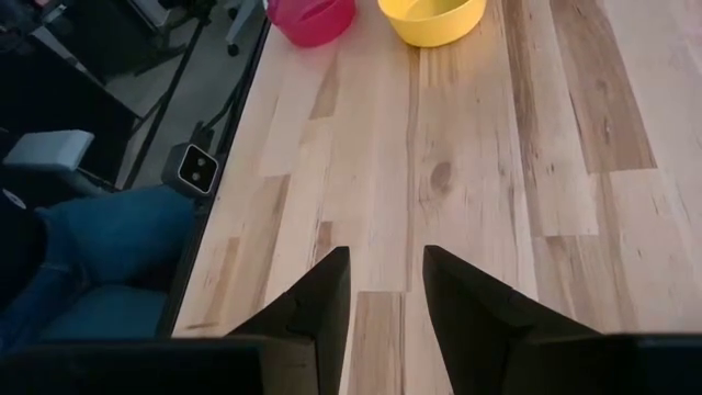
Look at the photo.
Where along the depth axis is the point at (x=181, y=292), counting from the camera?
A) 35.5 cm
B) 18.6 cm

A)

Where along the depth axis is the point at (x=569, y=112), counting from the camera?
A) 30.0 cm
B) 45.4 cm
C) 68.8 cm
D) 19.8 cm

A)

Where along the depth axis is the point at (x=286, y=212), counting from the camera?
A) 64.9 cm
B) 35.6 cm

B)

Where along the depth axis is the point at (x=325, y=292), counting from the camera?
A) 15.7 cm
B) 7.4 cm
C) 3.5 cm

B)

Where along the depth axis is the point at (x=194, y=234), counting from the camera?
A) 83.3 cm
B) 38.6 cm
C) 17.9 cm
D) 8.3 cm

B)

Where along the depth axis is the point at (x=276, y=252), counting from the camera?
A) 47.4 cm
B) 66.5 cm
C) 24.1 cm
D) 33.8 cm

D)

